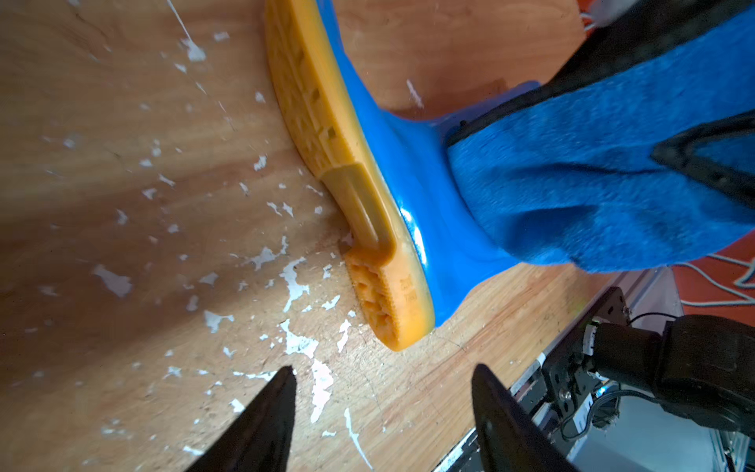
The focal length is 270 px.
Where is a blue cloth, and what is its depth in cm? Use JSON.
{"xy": [567, 192], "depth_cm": 16.2}
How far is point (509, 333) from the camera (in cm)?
28.2
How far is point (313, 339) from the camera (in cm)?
19.1
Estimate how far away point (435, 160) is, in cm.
19.9
